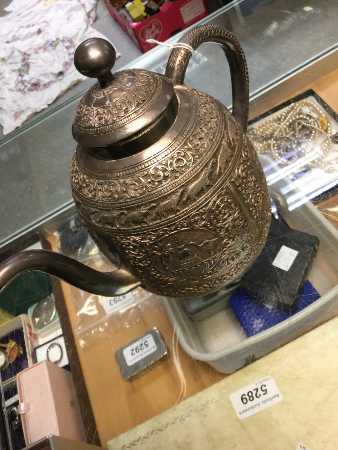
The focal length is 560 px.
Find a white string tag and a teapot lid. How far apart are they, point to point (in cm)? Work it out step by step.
White string tag: at (173, 45), depth ≈ 48.8 cm
Teapot lid: at (117, 98), depth ≈ 41.3 cm
Difference in the image plane ≈ 7.6 cm
Depth difference = 48.8 - 41.3 = 7.5 cm
Total distance = √(difference in the image plane² + depth difference²) = √(7.6² + 7.5²) = 10.7 cm
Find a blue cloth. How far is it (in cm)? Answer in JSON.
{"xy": [265, 314], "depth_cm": 56.8}
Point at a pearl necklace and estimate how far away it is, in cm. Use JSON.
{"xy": [295, 136], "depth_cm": 70.5}
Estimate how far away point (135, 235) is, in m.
0.43
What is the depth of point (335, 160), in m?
0.66
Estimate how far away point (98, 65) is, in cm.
40.4
